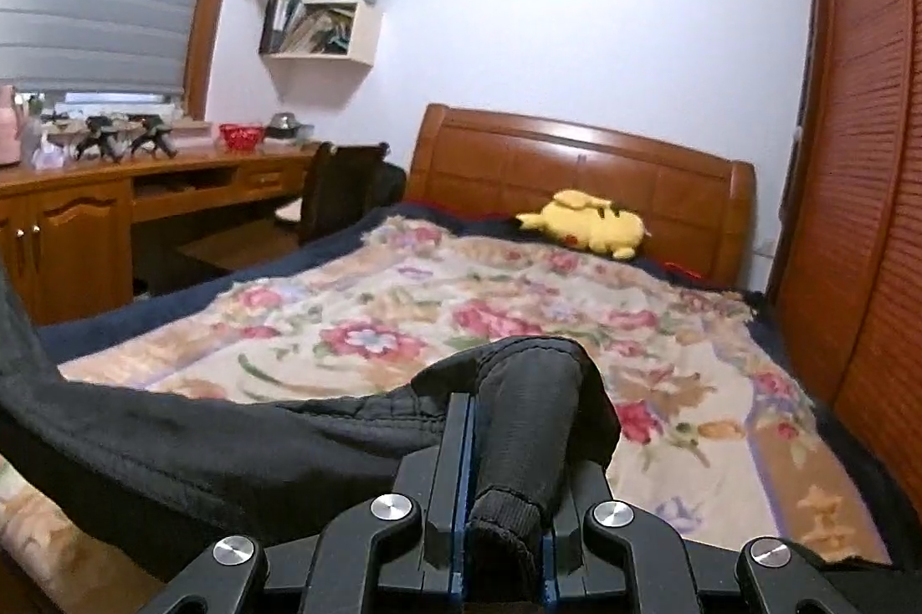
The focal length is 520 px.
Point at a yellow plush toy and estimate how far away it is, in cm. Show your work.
Position in the image: (587, 222)
Opposite edges: (541, 207), (644, 242)
Apparent size = √((644 - 541)² + (242 - 207)²) = 109 px
Physical size ≈ 40.7 cm
Depth = focal length × physical size / apparent size = 520 × 40.7 / 109 = 194.2 cm
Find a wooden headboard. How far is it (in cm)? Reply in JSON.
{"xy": [579, 172], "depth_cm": 208.2}
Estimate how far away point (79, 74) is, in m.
1.317
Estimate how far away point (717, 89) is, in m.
1.946
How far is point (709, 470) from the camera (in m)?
0.707
